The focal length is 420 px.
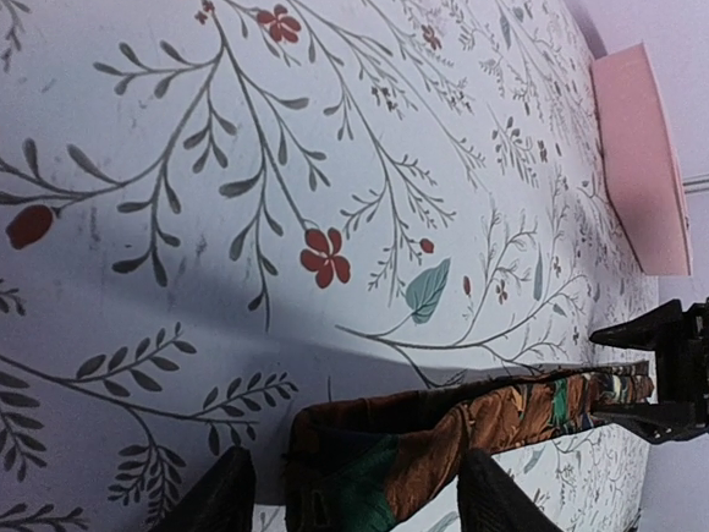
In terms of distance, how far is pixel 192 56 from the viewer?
0.312ft

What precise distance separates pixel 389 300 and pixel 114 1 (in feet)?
0.403

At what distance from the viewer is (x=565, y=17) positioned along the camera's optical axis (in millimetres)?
405

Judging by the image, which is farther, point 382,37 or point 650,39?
point 650,39

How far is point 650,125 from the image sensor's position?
1.171 ft

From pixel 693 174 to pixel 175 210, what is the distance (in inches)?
41.77

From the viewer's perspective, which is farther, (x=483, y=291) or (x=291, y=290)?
(x=483, y=291)

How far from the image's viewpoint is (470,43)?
20.3 centimetres

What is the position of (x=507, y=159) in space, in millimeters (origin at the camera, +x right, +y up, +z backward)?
(85, 59, -216)

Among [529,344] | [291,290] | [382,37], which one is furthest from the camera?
[529,344]

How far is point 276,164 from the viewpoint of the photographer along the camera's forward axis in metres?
0.112

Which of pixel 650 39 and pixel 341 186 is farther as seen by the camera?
pixel 650 39

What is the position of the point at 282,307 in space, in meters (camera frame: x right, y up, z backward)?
(-0.019, -0.011, -0.110)

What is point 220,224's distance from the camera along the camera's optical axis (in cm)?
9.9

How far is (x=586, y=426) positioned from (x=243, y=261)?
0.888 feet

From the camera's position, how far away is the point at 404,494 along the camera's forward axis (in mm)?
98

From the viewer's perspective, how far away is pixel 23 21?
2.50 inches

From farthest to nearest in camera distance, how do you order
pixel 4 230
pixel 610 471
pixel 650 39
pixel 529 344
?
pixel 650 39, pixel 610 471, pixel 529 344, pixel 4 230

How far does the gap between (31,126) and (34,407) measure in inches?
2.33

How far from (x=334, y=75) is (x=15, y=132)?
99 millimetres

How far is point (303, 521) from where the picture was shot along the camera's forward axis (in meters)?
0.090

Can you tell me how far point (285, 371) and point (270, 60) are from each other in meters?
0.090

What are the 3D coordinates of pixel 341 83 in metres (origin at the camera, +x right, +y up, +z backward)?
(-0.004, 0.062, -0.132)
